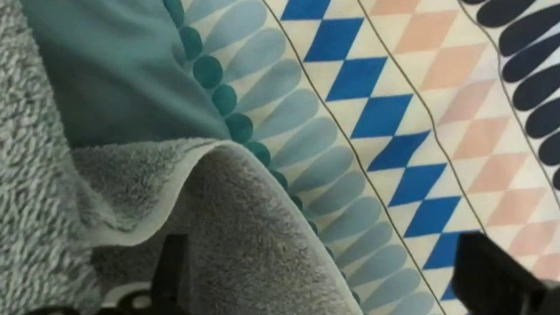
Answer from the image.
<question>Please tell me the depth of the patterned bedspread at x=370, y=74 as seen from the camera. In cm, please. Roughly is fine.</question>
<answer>28</answer>
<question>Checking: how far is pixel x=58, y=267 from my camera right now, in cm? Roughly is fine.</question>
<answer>12</answer>
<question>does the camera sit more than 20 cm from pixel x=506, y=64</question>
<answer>Yes</answer>
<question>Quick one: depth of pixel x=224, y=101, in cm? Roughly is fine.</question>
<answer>27</answer>
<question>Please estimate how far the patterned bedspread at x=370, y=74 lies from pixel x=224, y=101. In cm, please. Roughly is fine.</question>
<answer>8</answer>
